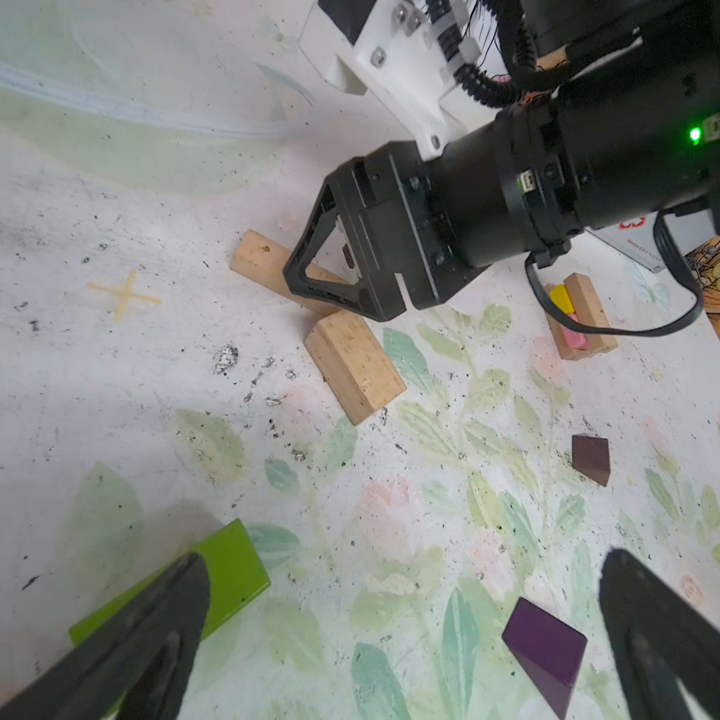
**Question:** Is the lime-green block @ (x=239, y=581) sitting left or right of the fingertips?
**Answer:** Left

**Question:** The dark-brown block @ (x=591, y=448) — how far ahead of the fingertips along the approach axis? [inches]
**Answer:** Approximately 8.2 inches

**Question:** how far is the lime-green block @ (x=239, y=581) in front of gripper along the direction its pointing
[inches]
**Answer:** Approximately 1.8 inches

**Question:** Side of the dark-brown block @ (x=591, y=448) with respect to the end effector: left or right?
**Answer:** Right

**Question:** How much more must the gripper move forward for its fingers to be level with the purple block @ (x=548, y=646)? [inches]
**Answer:** Approximately 3.0 inches

**Question:** Which direction and how far sideways to align the fingertips with the purple block @ (x=548, y=646)? [inches]
**Answer:** 3.3 inches right

